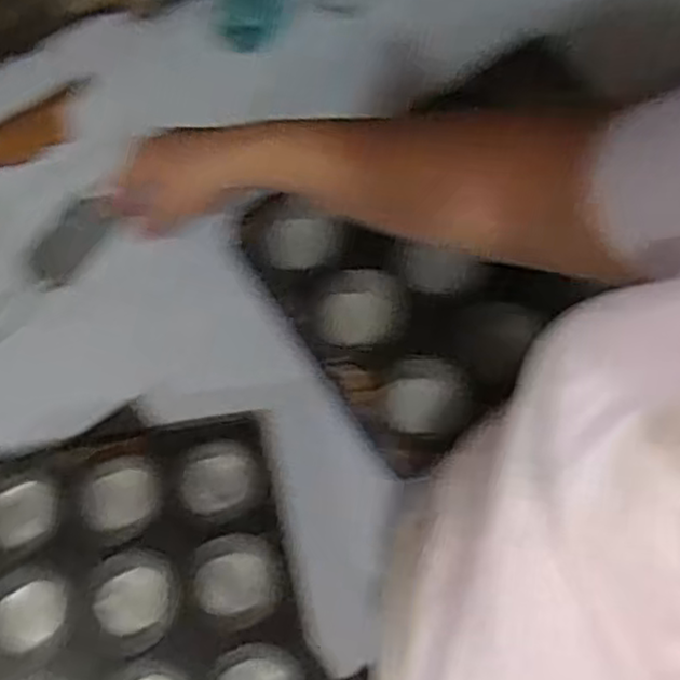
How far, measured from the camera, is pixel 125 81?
85.0 cm

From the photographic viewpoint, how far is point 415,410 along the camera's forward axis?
0.681m

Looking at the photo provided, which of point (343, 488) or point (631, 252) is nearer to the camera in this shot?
point (631, 252)

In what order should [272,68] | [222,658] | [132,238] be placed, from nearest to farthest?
1. [222,658]
2. [132,238]
3. [272,68]

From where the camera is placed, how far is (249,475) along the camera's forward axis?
0.698m

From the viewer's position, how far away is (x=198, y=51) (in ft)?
2.818

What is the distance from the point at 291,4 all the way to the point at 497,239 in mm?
473

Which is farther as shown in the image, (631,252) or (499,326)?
(499,326)

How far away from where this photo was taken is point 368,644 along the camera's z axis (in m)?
0.683

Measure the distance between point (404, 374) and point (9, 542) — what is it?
0.359 meters

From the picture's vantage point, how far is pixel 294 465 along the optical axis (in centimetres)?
71.0

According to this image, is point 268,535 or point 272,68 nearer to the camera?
point 268,535

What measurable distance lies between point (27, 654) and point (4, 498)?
4.91 inches

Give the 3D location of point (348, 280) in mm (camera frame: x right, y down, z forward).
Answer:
(4, -52, 708)

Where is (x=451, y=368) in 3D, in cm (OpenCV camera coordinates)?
(8.5, 2.2, 68.2)

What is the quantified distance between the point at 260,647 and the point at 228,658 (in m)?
0.028

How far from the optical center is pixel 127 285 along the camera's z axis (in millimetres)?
793

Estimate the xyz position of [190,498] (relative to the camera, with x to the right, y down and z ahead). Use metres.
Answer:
(-0.127, 0.133, 0.681)

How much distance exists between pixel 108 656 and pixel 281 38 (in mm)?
651

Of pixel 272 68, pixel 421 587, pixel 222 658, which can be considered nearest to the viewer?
pixel 421 587

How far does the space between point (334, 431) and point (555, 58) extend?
40.5 cm

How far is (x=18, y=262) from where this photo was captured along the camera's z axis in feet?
2.497

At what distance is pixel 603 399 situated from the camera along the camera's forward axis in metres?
0.300
